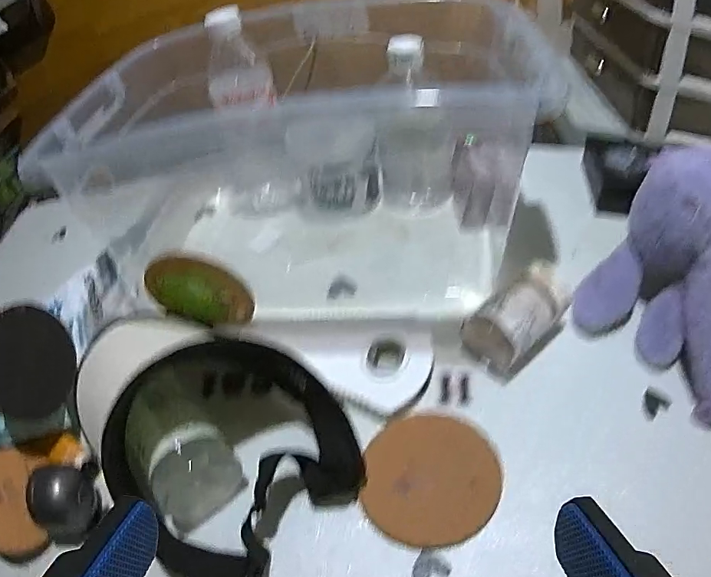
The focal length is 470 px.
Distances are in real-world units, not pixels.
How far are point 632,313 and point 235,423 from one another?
0.35 meters

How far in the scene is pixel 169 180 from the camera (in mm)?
288

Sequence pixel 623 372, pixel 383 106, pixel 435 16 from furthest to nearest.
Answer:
1. pixel 435 16
2. pixel 623 372
3. pixel 383 106

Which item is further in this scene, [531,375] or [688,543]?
[531,375]

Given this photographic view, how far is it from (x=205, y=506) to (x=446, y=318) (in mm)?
240

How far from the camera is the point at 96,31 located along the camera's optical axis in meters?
0.97

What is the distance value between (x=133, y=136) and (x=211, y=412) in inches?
8.63

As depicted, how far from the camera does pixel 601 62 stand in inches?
23.84

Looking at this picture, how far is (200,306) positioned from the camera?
381 mm

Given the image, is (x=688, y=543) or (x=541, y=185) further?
(x=541, y=185)

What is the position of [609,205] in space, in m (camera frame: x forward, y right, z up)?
(0.445, 0.265, 0.096)

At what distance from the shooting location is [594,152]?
46.3 cm

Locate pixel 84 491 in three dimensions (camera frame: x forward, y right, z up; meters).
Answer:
(0.288, -0.205, -0.144)

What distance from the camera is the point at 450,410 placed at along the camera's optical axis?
33.0 cm

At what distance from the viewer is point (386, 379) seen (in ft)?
1.11

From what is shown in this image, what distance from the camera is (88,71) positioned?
3.450 ft

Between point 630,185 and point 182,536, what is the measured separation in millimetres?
513

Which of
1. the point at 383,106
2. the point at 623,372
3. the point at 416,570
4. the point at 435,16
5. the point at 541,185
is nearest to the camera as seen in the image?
the point at 383,106

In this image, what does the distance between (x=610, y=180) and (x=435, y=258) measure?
0.23 metres

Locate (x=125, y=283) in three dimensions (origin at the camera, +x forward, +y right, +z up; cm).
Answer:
(45.8, -24.1, 1.3)

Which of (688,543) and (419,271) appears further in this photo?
(419,271)

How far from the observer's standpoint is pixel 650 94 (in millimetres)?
496

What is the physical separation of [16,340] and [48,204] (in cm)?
47.8
